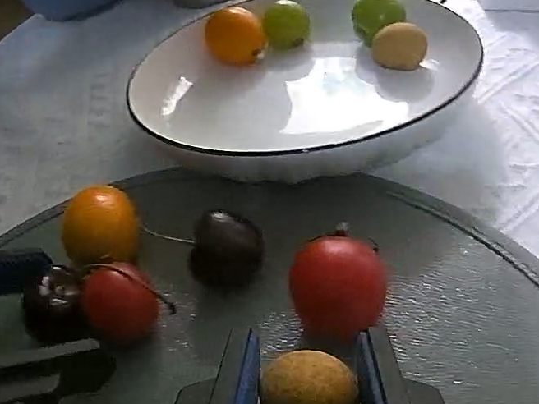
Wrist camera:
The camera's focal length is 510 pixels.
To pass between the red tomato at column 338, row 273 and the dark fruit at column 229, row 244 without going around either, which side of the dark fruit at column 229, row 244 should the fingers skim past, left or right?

right

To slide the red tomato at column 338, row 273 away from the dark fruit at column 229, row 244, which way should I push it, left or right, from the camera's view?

right

